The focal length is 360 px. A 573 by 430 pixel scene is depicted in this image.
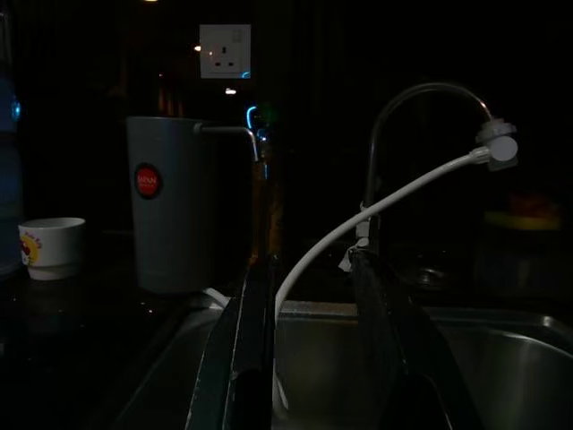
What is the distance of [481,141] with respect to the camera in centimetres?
41.5

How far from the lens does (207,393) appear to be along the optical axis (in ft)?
0.206

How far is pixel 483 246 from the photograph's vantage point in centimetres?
53.8

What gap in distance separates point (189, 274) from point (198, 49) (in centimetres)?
34.4

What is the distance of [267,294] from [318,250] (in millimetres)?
343

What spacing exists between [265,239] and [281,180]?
9.2 centimetres

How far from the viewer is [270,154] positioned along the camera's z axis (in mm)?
519

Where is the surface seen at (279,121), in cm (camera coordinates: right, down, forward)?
(-1.0, -13.3, 54.2)

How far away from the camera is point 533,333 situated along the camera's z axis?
456mm

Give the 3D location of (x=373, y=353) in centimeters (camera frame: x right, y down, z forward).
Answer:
(1.9, 3.1, 7.9)

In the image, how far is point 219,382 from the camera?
6.4cm

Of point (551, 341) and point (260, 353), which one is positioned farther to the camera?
point (551, 341)

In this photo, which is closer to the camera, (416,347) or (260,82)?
(416,347)

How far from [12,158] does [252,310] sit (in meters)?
0.653

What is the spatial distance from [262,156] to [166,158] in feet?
0.437

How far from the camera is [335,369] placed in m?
0.453

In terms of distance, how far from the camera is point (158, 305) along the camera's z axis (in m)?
0.470

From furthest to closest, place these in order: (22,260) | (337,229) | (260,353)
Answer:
(22,260) → (337,229) → (260,353)

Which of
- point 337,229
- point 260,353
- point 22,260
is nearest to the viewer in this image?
point 260,353

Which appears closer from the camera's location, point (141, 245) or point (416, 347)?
point (416, 347)

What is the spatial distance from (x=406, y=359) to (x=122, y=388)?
33.6cm

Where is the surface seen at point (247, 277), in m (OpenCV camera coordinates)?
(-0.010, 0.017, 0.091)

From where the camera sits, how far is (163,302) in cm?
48.0
